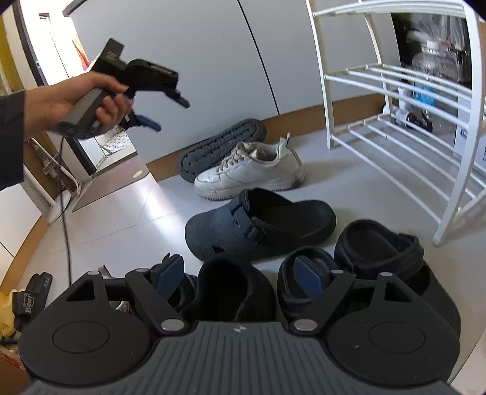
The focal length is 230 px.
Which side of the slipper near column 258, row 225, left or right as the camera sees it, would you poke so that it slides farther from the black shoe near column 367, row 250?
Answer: right
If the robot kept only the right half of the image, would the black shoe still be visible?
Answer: yes
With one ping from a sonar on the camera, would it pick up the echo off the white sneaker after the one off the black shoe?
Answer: yes
